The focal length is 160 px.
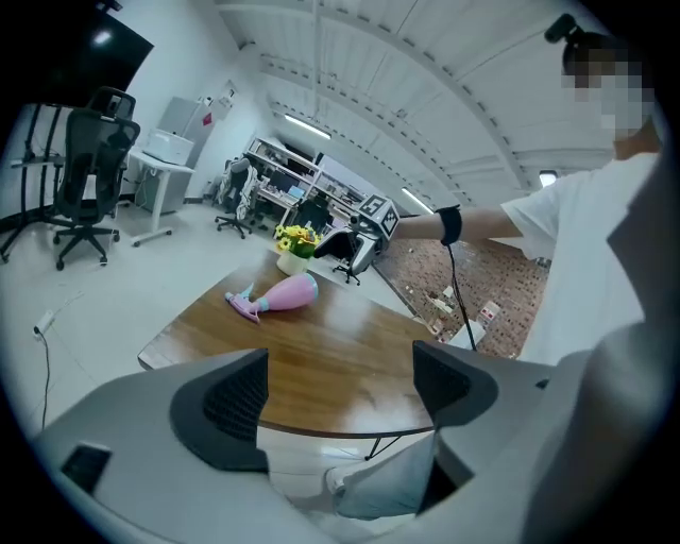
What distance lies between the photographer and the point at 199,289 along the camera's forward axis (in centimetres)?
107.9

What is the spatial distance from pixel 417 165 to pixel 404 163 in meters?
0.354

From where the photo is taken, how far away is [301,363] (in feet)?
0.875

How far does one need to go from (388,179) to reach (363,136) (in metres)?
1.624

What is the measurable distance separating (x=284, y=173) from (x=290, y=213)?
96.8 cm

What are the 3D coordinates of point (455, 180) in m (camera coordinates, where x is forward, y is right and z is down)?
(2.581, 2.204, -1.756)

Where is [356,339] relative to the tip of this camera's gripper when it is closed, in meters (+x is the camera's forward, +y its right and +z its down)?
(0.313, 0.025, 0.146)

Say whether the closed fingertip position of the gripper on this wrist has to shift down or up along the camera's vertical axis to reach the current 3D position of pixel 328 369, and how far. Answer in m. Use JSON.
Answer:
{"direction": "down", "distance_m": 0.148}

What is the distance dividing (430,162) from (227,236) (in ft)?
12.353

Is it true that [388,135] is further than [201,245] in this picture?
Yes

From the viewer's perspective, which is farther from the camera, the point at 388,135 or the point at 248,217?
the point at 248,217

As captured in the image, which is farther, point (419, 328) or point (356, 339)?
point (419, 328)

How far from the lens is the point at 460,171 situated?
223.8 centimetres

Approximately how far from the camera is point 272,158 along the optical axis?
3860 mm

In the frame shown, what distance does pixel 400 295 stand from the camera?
4.666 m

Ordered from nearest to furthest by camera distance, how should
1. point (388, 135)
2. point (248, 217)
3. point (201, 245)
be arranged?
point (201, 245), point (388, 135), point (248, 217)

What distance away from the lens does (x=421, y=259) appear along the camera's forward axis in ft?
14.850

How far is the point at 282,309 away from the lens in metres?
0.366

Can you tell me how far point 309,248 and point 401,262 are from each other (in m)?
5.227

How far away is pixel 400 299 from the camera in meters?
4.580

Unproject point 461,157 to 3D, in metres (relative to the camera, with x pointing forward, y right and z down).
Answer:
(1.917, 1.874, -1.770)

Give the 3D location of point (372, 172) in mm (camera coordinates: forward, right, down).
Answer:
(4405, 841, -2898)

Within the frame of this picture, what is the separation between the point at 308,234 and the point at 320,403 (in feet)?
1.490

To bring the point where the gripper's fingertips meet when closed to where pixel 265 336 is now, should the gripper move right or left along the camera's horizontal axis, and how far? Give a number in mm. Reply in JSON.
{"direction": "left", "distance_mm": 162}

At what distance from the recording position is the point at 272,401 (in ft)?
0.588

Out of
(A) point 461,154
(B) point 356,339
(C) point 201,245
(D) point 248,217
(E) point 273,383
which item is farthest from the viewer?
(D) point 248,217

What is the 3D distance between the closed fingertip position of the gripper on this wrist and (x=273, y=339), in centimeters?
24.3
